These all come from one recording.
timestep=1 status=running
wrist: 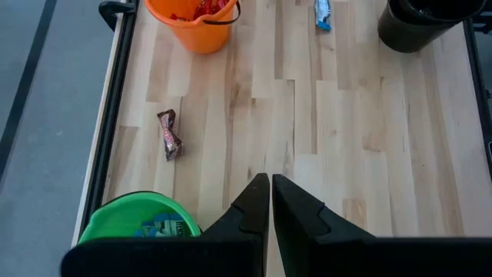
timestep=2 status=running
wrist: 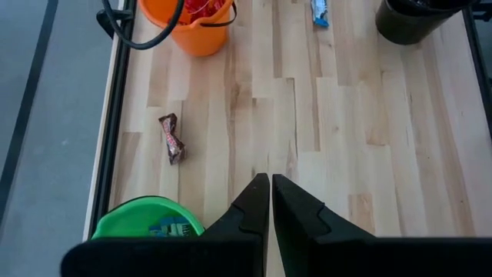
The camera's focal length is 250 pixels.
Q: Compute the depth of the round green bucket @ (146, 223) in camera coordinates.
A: About 405 mm
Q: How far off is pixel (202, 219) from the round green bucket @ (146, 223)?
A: About 97 mm
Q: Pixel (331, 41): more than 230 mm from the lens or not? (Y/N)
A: Y
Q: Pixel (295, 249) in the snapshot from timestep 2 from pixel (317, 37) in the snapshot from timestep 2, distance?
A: About 540 mm
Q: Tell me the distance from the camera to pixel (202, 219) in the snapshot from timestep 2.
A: About 455 mm
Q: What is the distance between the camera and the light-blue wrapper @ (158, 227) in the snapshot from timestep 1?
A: About 416 mm
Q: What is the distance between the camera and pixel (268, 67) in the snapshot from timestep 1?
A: About 521 mm
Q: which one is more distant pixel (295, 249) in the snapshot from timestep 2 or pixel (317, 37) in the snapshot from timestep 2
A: Pixel (317, 37) in the snapshot from timestep 2
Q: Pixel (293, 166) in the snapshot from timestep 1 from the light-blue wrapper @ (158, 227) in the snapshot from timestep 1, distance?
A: About 261 mm
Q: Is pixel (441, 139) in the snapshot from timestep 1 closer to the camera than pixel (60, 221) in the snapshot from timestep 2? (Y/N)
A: Y
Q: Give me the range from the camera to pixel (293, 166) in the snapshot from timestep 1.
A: About 471 mm
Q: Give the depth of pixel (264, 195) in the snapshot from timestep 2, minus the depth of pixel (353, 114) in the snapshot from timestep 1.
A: -409 mm
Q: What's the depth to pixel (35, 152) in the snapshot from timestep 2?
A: About 1398 mm
